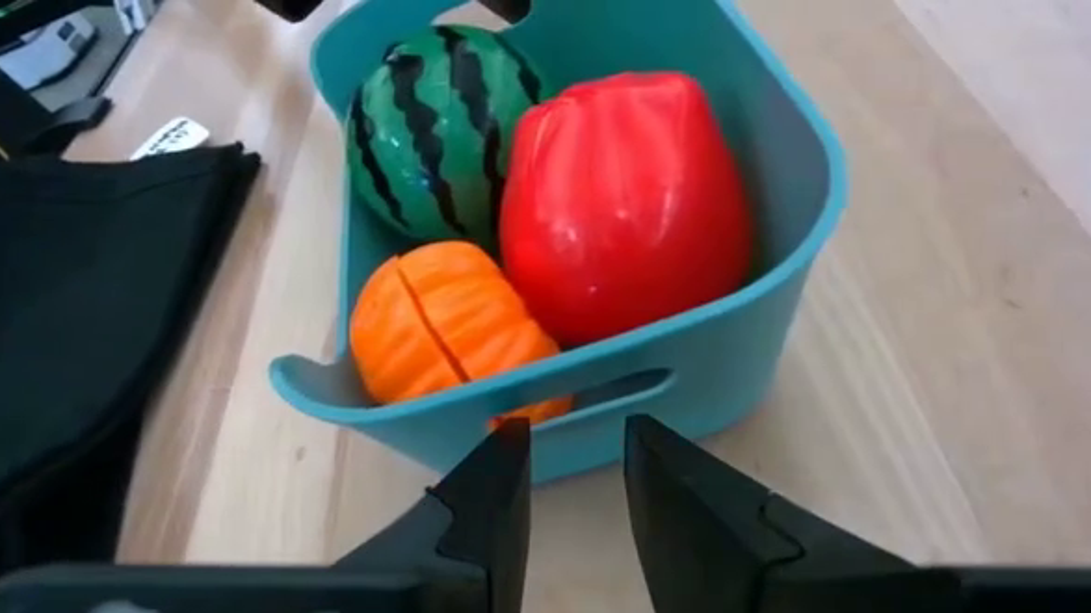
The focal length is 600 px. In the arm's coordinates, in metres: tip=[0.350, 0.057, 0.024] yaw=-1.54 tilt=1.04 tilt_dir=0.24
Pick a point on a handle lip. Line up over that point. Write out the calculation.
Handle lip: pixel (569, 394)
Where the gripper would land: (575, 438)
Gap right in the picture ~ 0.001 m
Gap up in the picture ~ 0.004 m
Picture right, in the arm's axes = (cos(yaw), sin(yaw)) = (cos(-1.54), sin(-1.54)) = (0.031, -1.000)
Picture up, in the arm's axes = (-sin(yaw), cos(yaw)) = (1.000, 0.031)
Move = gap right * picture right + gap up * picture up = 0.001 * (0.031, -1.000) + 0.004 * (1.000, 0.031) = (0.004, -0.001) m
Target = tip + move = (0.350, 0.057) + (0.004, -0.001) = (0.354, 0.056) m
Length of the move = sqrt(0.004**2 + (-0.001)**2) = 0.004 m
Lined up to begin with (within 0.02 m)? 0.004 < 0.02, so yes
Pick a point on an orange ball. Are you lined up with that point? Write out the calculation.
Orange ball: pixel (441, 326)
Where the gripper would land: (575, 438)
Gap right in the picture ~ -0.022 m
Gap up in the picture ~ 0.022 m
Picture right, in the arm's axes = (cos(yaw), sin(yaw)) = (cos(-1.54), sin(-1.54)) = (0.031, -1.000)
Picture up, in the arm's axes = (-sin(yaw), cos(yaw)) = (1.000, 0.031)
Move = gap right * picture right + gap up * picture up = -0.022 * (0.031, -1.000) + 0.022 * (1.000, 0.031) = (0.021, 0.023) m
Target = tip + move = (0.350, 0.057) + (0.021, 0.023) = (0.371, 0.080) m
Length of the move = sqrt(0.021**2 + 0.023**2) = 0.031 m
Lined up (within 0.02 m)? 0.031 >= 0.02, so no
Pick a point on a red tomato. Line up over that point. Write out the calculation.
Red tomato: pixel (623, 195)
Where the gripper would land: (575, 438)
Gap right in the picture ~ 0.016 m
Gap up in the picture ~ 0.040 m
Picture right, in the arm's axes = (cos(yaw), sin(yaw)) = (cos(-1.54), sin(-1.54)) = (0.031, -1.000)
Picture up, in the arm's axes = (-sin(yaw), cos(yaw)) = (1.000, 0.031)
Move = gap right * picture right + gap up * picture up = 0.016 * (0.031, -1.000) + 0.040 * (1.000, 0.031) = (0.040, -0.015) m
Target = tip + move = (0.350, 0.057) + (0.040, -0.015) = (0.390, 0.042) m
Length of the move = sqrt(0.040**2 + (-0.015)**2) = 0.043 m
Lined up to begin with (within 0.02 m)? 0.043 >= 0.02, so no
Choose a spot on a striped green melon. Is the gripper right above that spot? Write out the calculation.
Striped green melon: pixel (441, 103)
Where the gripper would land: (575, 438)
Gap right in the picture ~ -0.022 m
Gap up in the picture ~ 0.084 m
Picture right, in the arm's axes = (cos(yaw), sin(yaw)) = (cos(-1.54), sin(-1.54)) = (0.031, -1.000)
Picture up, in the arm's axes = (-sin(yaw), cos(yaw)) = (1.000, 0.031)
Move = gap right * picture right + gap up * picture up = -0.022 * (0.031, -1.000) + 0.084 * (1.000, 0.031) = (0.083, 0.025) m
Target = tip + move = (0.350, 0.057) + (0.083, 0.025) = (0.433, 0.082) m
Length of the move = sqrt(0.083**2 + 0.025**2) = 0.087 m
Lined up (within 0.02 m)? 0.087 >= 0.02, so no
